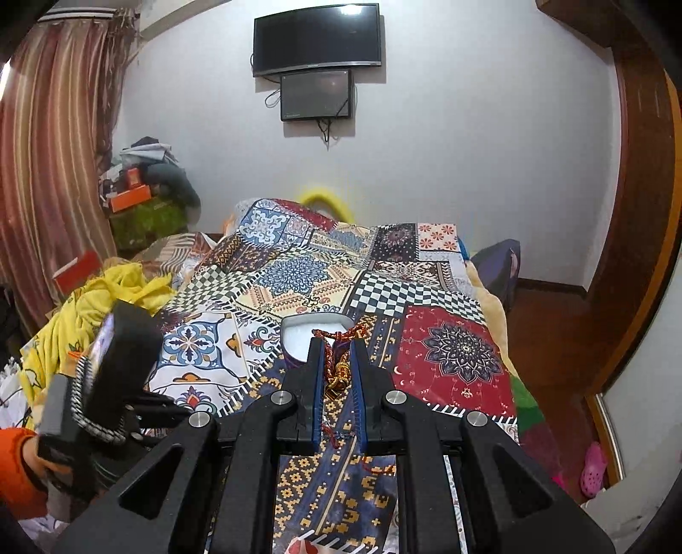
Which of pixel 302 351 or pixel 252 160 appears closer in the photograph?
pixel 302 351

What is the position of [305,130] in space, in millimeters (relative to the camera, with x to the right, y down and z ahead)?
(-153, -853, 1305)

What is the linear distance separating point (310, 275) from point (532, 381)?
44.21 inches

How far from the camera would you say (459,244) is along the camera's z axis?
728mm

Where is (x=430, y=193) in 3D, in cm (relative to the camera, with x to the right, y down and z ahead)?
(54.6, -49.8, 134.6)

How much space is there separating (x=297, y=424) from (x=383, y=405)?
0.03m

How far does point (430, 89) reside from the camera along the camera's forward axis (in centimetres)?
104.9

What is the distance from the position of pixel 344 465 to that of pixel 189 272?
2.302 feet

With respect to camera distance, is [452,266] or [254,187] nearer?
[452,266]

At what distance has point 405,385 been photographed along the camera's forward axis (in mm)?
266

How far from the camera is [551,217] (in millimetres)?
1204

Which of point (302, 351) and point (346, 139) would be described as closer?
point (302, 351)

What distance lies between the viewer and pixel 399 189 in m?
1.38

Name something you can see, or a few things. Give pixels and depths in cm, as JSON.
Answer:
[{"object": "box", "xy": [299, 333], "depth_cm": 34.0}]

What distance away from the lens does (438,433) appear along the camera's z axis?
62mm

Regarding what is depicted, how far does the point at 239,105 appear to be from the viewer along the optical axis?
127.1cm

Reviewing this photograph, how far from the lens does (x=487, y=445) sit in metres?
0.05

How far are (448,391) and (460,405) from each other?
0.02m
